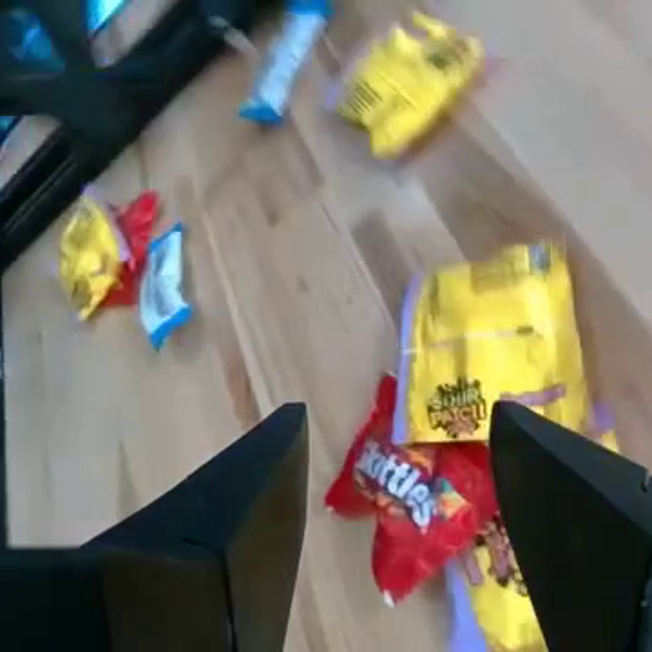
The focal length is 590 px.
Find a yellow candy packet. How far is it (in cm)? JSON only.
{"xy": [93, 247], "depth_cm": 42.2}
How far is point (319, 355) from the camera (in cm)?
30.0
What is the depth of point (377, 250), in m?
0.300
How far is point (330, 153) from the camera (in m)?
0.342
